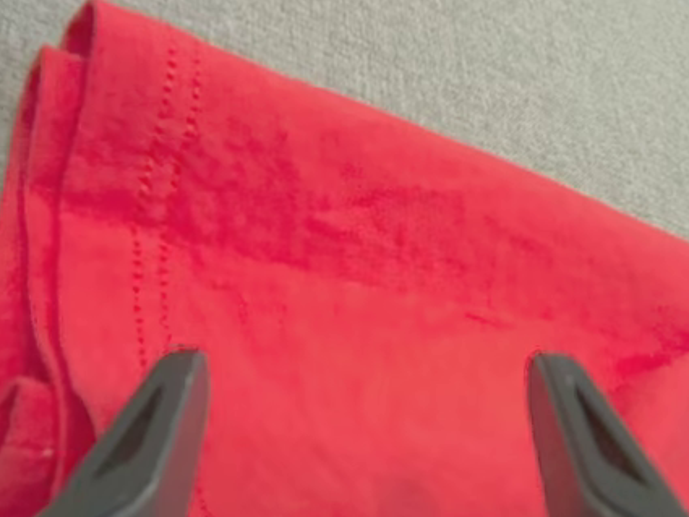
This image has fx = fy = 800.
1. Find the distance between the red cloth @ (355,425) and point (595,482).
Somewhere around 5.6 centimeters.
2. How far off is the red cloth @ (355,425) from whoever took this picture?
The red cloth @ (355,425) sits about 12.9 centimeters away.
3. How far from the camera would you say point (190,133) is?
I'd say 13.3 centimeters.
